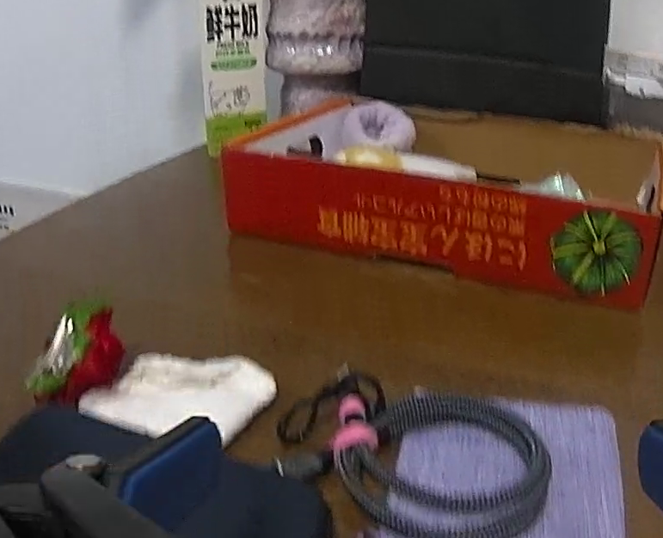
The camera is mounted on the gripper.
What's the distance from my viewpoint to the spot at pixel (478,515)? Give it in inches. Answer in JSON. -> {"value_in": 9.1}
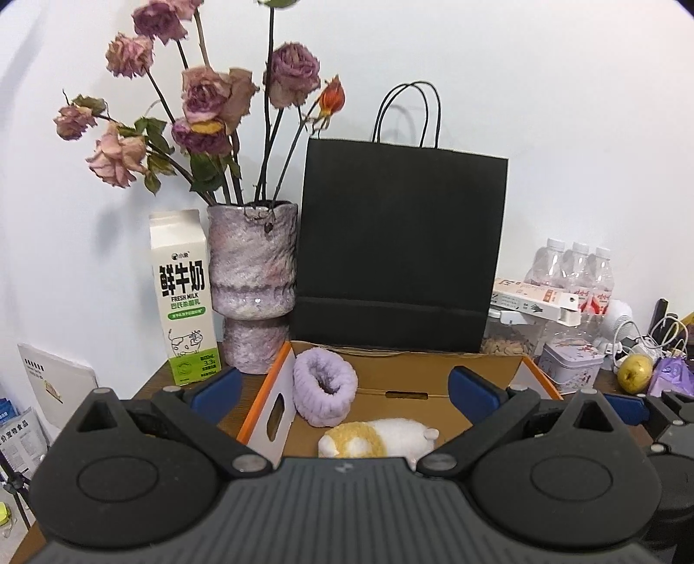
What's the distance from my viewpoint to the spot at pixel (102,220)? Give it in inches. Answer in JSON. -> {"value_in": 20.0}
